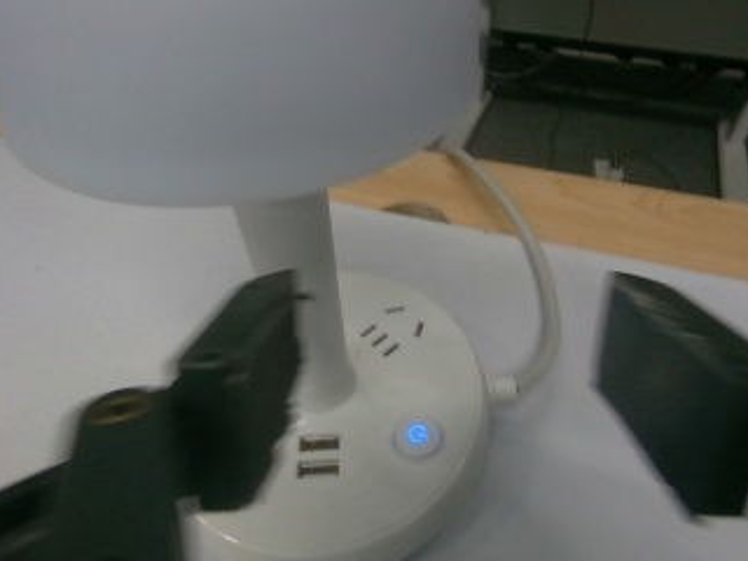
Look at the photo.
Please tell me the depth of the lamp as seen from the camera. Answer in metres.
0.065 meters

Tell me how far into the scene the round button sits, measured from the camera. Answer in metres.
0.167 meters

What's the actual width across the round button (metres)?
0.015 meters

